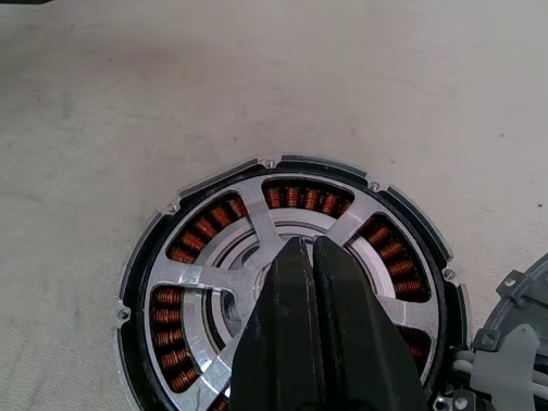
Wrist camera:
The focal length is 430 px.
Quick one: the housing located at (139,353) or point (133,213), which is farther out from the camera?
point (133,213)
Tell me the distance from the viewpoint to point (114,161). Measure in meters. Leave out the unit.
0.167
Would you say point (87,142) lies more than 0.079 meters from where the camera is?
yes
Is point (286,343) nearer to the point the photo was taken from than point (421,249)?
yes
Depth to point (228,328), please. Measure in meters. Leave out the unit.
0.112
